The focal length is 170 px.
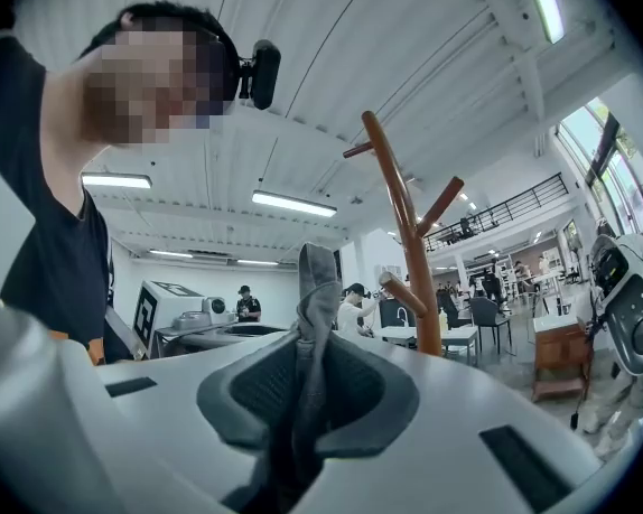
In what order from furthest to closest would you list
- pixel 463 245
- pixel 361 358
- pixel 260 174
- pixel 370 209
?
1. pixel 463 245
2. pixel 370 209
3. pixel 260 174
4. pixel 361 358

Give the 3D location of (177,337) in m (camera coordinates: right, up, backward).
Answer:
(-0.137, -0.080, -0.125)

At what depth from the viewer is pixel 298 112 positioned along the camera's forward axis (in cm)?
121.5

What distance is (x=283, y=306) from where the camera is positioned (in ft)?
13.524

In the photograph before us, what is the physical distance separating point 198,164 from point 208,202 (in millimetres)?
849

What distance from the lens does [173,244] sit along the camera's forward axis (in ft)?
10.812

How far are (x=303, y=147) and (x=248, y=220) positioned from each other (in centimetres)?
176.2

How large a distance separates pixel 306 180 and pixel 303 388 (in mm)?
2355

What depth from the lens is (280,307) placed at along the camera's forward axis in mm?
4092

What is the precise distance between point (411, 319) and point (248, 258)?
12.113ft

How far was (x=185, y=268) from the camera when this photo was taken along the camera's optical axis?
3591 mm

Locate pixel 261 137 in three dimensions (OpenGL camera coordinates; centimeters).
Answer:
(-59.9, 120.5, -141.3)

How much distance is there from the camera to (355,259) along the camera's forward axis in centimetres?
348.8

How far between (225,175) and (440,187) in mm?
2985

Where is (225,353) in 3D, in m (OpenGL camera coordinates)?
(-0.046, -0.048, -0.070)

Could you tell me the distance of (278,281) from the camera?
13.848ft

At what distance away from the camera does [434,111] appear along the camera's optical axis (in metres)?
1.157

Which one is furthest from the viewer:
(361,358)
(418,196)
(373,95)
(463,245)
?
(463,245)

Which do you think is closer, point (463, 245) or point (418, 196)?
point (418, 196)

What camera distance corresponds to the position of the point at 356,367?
0.252 ft

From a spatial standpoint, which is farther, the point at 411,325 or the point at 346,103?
the point at 411,325

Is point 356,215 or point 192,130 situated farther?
point 356,215

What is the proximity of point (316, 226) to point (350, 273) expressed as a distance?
1.250 m
